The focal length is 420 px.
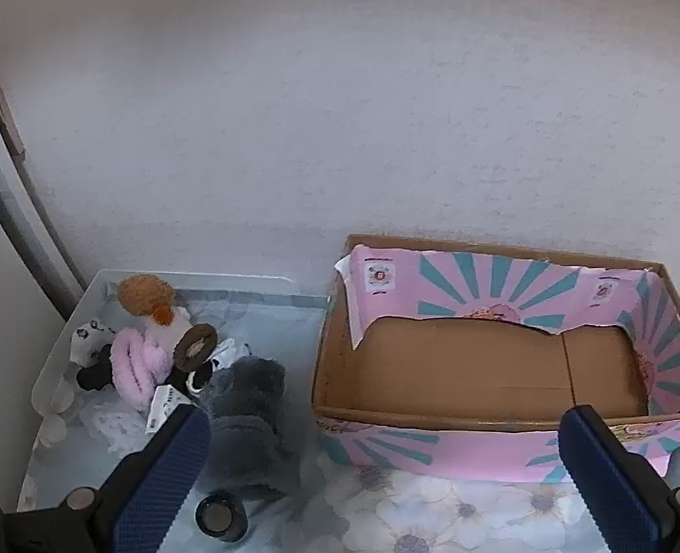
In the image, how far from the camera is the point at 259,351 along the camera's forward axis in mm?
389

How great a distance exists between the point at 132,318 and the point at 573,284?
45.9 cm

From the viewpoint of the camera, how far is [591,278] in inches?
13.36

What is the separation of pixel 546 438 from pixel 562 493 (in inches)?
3.53

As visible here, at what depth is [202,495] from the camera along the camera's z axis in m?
0.276

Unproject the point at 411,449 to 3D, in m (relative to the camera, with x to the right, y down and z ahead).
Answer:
(0.048, 0.121, 0.268)

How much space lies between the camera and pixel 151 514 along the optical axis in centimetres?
7.0

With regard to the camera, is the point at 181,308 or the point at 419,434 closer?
the point at 419,434

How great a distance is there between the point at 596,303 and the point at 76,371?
0.551 meters

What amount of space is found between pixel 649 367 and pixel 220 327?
1.436ft

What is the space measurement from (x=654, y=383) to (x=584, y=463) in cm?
33.5

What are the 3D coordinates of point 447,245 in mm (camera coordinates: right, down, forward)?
(93, -27, 351)

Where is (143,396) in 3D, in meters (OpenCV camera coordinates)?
(-0.181, 0.107, 0.336)

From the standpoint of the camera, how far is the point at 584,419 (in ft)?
0.278

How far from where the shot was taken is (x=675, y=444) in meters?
0.249

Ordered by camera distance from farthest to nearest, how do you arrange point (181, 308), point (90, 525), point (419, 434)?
1. point (181, 308)
2. point (419, 434)
3. point (90, 525)

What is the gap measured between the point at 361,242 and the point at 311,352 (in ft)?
0.370

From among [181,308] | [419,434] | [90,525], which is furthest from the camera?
[181,308]

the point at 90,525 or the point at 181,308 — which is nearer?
the point at 90,525

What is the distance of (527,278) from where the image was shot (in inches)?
13.82

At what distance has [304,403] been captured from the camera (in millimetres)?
345

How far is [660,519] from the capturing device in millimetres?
48

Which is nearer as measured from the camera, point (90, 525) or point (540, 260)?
point (90, 525)
